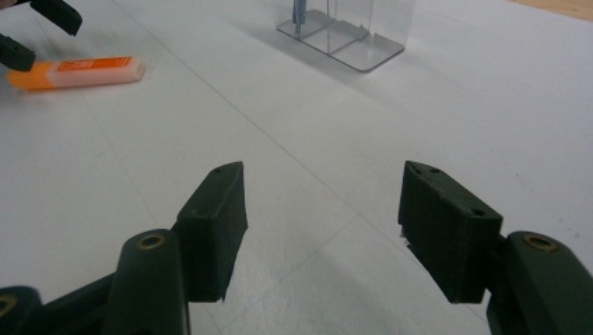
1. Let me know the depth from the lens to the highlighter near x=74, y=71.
27.1 cm
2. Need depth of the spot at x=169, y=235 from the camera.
6.8 cm
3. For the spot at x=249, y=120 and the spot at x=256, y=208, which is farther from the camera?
The spot at x=249, y=120
